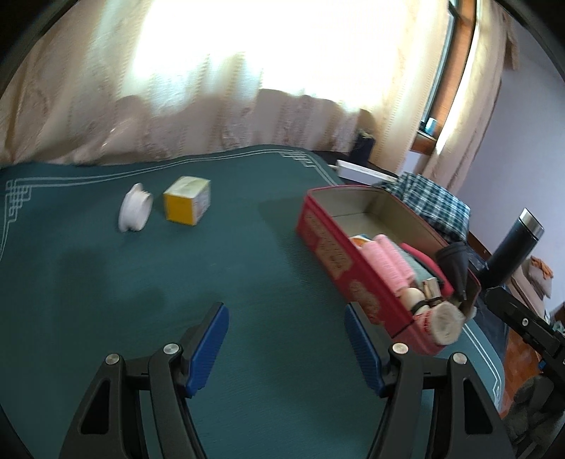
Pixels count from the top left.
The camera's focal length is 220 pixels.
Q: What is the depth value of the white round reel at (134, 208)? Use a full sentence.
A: Measured from the camera, the white round reel at (134, 208) is 0.212 metres away.
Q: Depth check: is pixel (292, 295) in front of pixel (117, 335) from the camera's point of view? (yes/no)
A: No.
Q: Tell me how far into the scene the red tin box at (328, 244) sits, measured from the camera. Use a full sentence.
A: Relative to the camera, the red tin box at (328, 244) sits at a depth of 0.246 metres.
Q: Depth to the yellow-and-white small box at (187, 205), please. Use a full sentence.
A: The range from the camera to the yellow-and-white small box at (187, 205) is 0.250 metres.
